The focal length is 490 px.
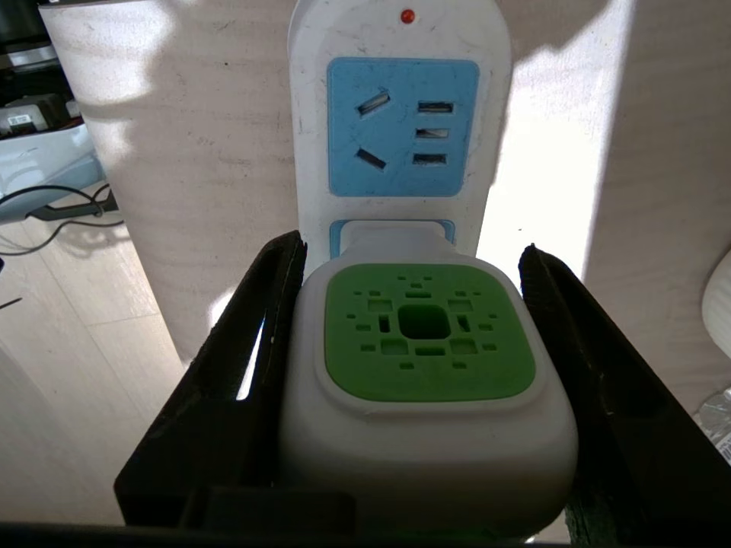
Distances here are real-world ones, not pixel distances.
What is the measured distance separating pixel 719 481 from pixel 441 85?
94 millimetres

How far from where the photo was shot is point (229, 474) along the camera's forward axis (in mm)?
62

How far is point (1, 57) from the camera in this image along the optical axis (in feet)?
2.161

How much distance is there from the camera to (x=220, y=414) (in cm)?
7.0

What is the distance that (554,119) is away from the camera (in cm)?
18.9

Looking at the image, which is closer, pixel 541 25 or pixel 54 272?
pixel 541 25

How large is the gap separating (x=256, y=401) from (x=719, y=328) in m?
0.251

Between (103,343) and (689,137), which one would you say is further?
(103,343)

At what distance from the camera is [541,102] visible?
185 millimetres

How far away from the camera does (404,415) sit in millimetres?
69

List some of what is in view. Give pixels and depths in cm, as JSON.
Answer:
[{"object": "power strip", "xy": [403, 122], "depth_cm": 12.0}]

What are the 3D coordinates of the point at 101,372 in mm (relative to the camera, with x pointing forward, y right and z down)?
(1280, -684, 256)

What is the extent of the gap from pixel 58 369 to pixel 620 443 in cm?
147.1

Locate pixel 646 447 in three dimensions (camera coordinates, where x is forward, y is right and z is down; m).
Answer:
(0.066, 0.038, 0.024)

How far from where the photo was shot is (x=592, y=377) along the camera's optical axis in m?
0.077

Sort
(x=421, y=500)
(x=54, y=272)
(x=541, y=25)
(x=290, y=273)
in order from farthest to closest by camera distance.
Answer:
(x=54, y=272)
(x=541, y=25)
(x=290, y=273)
(x=421, y=500)

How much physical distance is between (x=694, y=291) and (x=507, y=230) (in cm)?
10.9

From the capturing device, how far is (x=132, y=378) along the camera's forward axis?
1.296m
